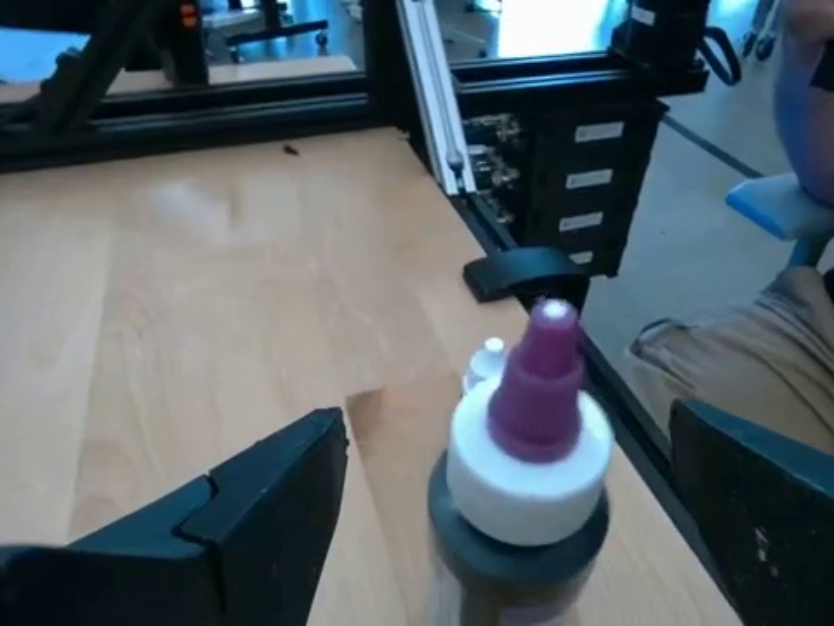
1. For this image, determine the depth of the white ribbed cap at <489, 359>. (Unit: centimetres) Round it.
The range from the camera to the white ribbed cap at <489, 359> is 18 cm.
